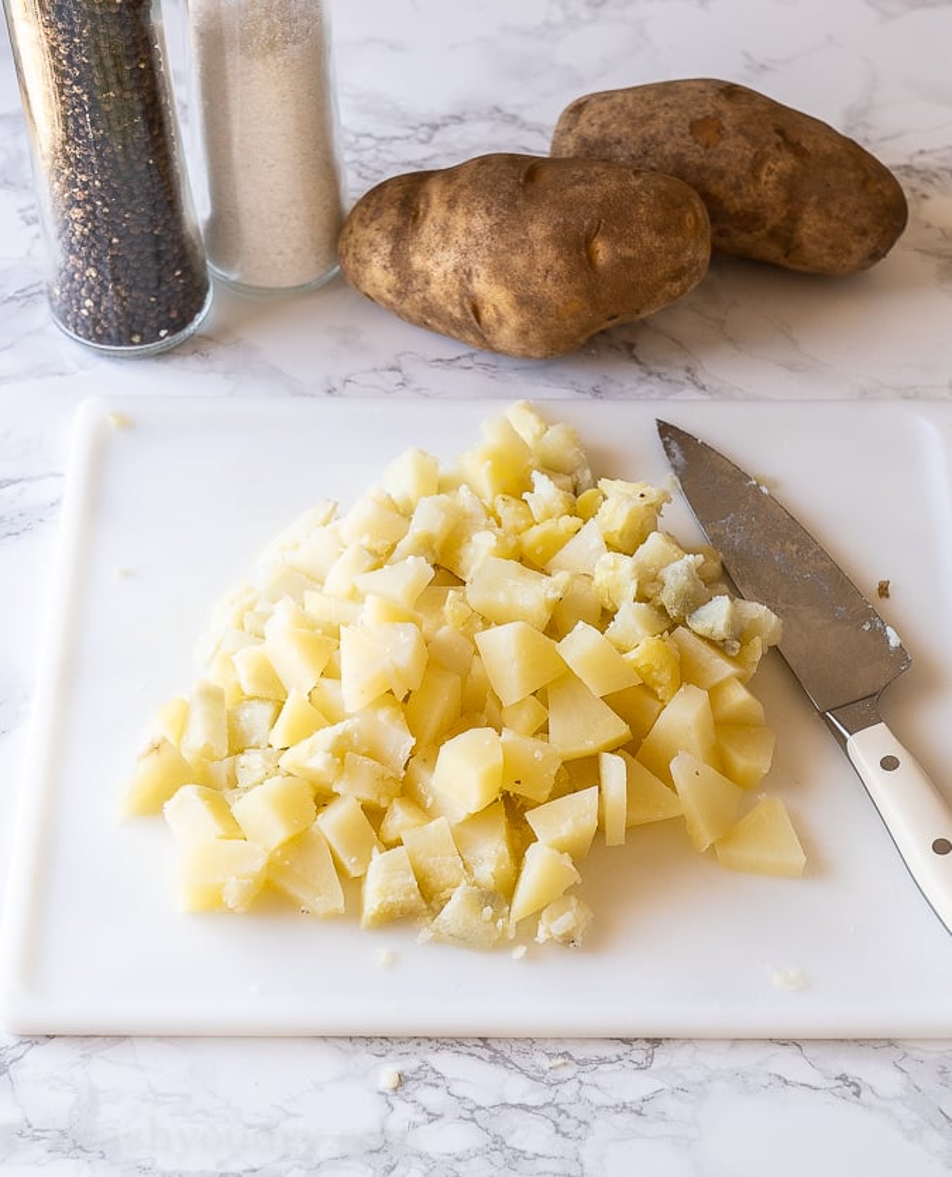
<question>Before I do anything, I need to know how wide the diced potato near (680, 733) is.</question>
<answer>Roughly 2.8 cm</answer>
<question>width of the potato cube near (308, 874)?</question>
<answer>Roughly 2.3 cm</answer>
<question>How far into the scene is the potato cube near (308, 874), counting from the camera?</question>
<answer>Roughly 80.8 cm</answer>
